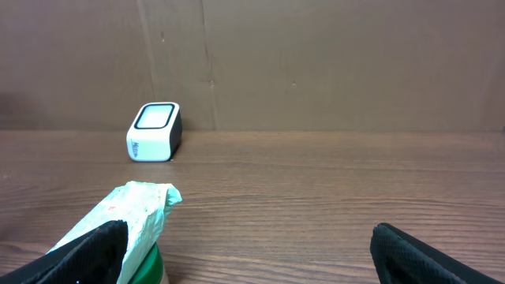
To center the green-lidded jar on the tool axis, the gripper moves 81mm left and 104mm down.
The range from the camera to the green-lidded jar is 201mm.
